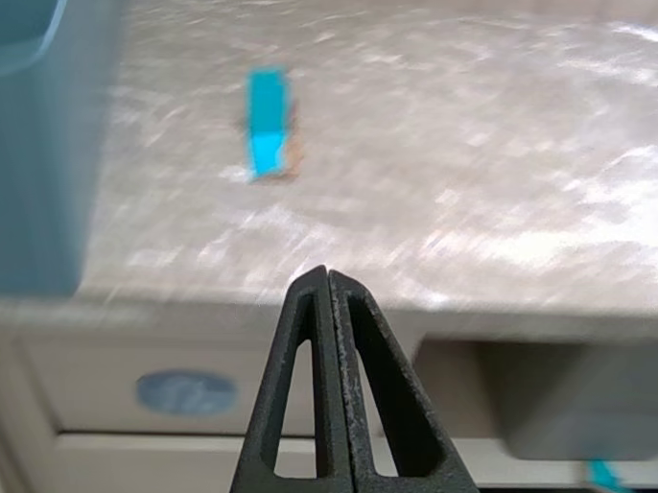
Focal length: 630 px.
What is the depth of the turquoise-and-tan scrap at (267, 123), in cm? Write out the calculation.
Physical size ≈ 9.6 cm
Edge pixels: (267, 177), (269, 67)
Size in the image = √((269 - 267)² + (177 - 67)²) = 110 px
Distance = focal length · physical size / size in the image = 630 · 9.6 / 110 = 55.0 cm
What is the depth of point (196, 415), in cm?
68.5
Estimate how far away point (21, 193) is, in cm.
35.7
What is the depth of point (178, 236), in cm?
48.9
